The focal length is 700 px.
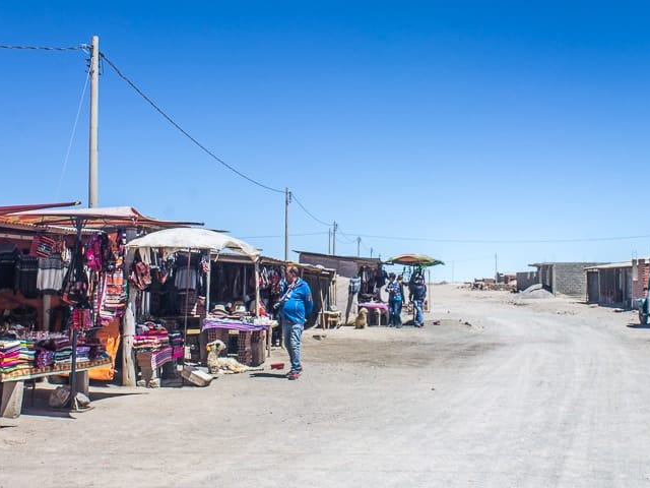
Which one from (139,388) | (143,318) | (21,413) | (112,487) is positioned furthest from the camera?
(143,318)

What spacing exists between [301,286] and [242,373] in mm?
1991

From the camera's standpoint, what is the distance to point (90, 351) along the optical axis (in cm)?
956

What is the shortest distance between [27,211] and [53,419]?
8.29 feet

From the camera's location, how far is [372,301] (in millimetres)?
28960

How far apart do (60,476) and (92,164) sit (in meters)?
7.99

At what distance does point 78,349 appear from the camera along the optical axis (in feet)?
30.7

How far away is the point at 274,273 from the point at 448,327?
854cm

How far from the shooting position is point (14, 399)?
8.35 metres

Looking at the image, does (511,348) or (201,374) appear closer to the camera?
(201,374)

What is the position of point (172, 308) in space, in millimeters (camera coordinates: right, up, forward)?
(-3172, -1339, 14509)

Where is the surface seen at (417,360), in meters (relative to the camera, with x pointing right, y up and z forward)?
(2.05, -2.56, 15.51)

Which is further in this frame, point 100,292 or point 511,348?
point 511,348

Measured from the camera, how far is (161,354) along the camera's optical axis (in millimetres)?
11191

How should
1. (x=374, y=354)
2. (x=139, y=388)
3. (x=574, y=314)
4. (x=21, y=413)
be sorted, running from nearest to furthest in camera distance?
(x=21, y=413) < (x=139, y=388) < (x=374, y=354) < (x=574, y=314)

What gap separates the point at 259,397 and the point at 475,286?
67.9m

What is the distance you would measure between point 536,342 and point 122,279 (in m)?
13.0

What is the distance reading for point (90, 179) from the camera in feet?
42.5

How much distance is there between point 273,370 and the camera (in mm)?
13243

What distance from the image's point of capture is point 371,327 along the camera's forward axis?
82.5ft

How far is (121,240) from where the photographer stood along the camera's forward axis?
10145 mm

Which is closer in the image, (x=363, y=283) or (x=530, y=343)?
(x=530, y=343)

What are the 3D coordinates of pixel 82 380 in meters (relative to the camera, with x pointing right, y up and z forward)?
(-3.27, -1.85, 9.43)
